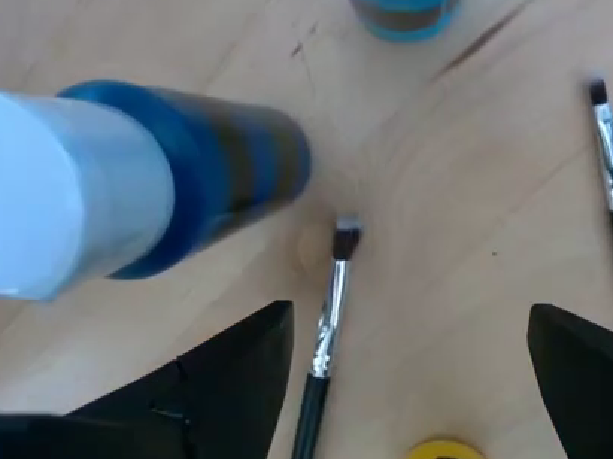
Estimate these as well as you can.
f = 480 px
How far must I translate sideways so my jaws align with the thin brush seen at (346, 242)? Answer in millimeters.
Left by 16 mm

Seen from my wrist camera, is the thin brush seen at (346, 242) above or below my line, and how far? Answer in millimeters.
Up by 2 mm

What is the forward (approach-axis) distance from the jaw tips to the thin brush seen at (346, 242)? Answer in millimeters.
47 mm

